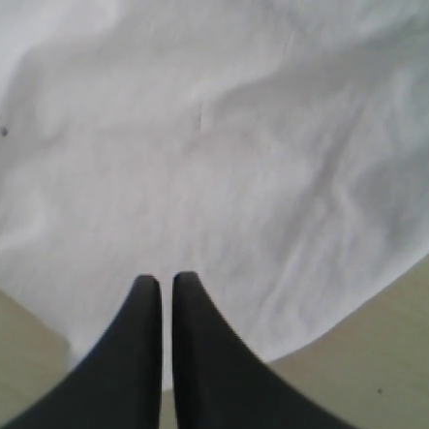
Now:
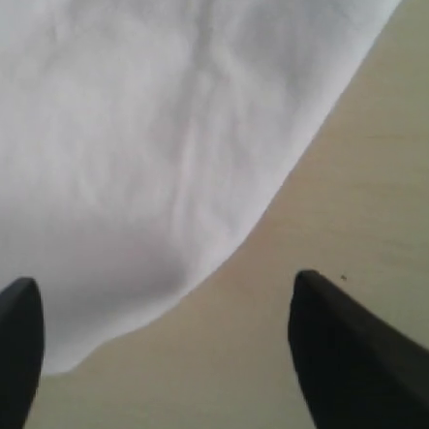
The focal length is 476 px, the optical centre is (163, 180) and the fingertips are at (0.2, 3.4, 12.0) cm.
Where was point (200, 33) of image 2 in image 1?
[325, 167]
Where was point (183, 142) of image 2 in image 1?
[290, 250]
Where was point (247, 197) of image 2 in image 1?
[329, 309]
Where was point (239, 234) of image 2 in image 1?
[311, 336]
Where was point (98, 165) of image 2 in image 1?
[212, 243]
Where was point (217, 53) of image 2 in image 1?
[336, 189]
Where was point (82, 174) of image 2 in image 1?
[197, 246]
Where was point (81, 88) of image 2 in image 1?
[212, 176]
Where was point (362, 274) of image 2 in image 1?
[394, 393]
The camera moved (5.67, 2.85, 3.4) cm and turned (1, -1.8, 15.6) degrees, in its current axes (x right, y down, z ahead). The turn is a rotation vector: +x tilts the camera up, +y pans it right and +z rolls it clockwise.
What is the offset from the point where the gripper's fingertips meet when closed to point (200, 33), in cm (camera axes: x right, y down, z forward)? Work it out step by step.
Match in image 1: (325, 167)
Lens distortion: small
Without the rotation = (325, 167) rotated by (-1, 1.8, -15.6) degrees = (333, 130)
Parallax in x = 333 − 200 = 133 px
Pixels from centre = 333 − 163 = 170 px
Depth = (focal length × move right − pixels from centre × move ahead) ÷ parallax = (476 × 5.67 − 170 × 3.4) ÷ 133 = (2698.92 − 578) ÷ 133 = 2120.92 ÷ 133 = 15.9 cm
Right of the camera = (x − centre x) × depth ÷ focal length = (200 − 163) × 15.9 ÷ 476 = 1.2 cm
Down from the camera = (y − centre y) × depth ÷ focal length = (33 − 180) × 15.9 ÷ 476 = -4.9 cm
From the fingertips = (right, down, depth) − fingertips = (1.2, -4.9, 15.9) − (0.2, 3.4, 12.0) = (1.0, -8.3, 3.9) cm
Is that point where the fingertips would close? no
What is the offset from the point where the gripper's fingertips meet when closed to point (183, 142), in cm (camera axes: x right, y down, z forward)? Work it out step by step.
Match in image 1: (290, 250)
Lens distortion: small
Without the rotation = (290, 250) rotated by (-1, 1.8, -15.6) degrees = (322, 220)
Parallax in x = 322 − 183 = 139 px
Pixels from centre = 322 − 163 = 159 px
Depth = (focal length × move right − pixels from centre × move ahead) ÷ parallax = (476 × 5.67 − 159 × 3.4) ÷ 139 = (2698.92 − 540.6) ÷ 139 = 2158.32 ÷ 139 = 15.5 cm
Right of the camera = (x − centre x) × depth ÷ focal length = (183 − 163) × 15.5 ÷ 476 = 0.7 cm
Down from the camera = (y − centre y) × depth ÷ focal length = (142 − 180) × 15.5 ÷ 476 = -1.2 cm
From the fingertips = (right, down, depth) − fingertips = (0.7, -1.2, 15.5) − (0.2, 3.4, 12.0) = (0.5, -4.6, 3.5) cm
Is that point where the fingertips would close? no
